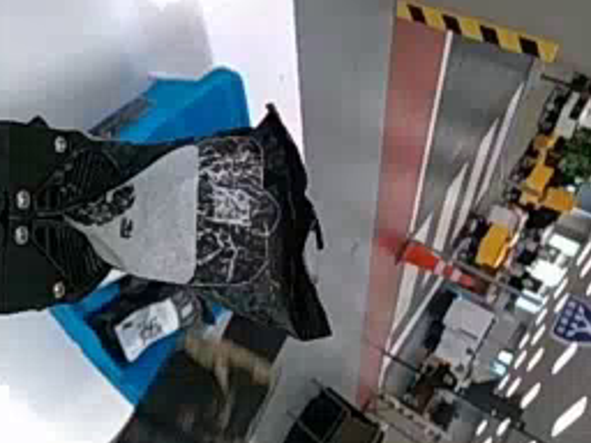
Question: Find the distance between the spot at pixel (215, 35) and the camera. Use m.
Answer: 0.490 m

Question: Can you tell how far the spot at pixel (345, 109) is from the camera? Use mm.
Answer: 2596 mm

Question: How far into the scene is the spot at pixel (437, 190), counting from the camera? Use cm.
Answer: 512.0 cm

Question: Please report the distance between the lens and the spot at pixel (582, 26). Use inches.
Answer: 81.9 in

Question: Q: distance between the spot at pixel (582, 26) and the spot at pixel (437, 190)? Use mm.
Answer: 3090 mm

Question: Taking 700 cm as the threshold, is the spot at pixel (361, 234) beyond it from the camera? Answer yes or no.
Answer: No

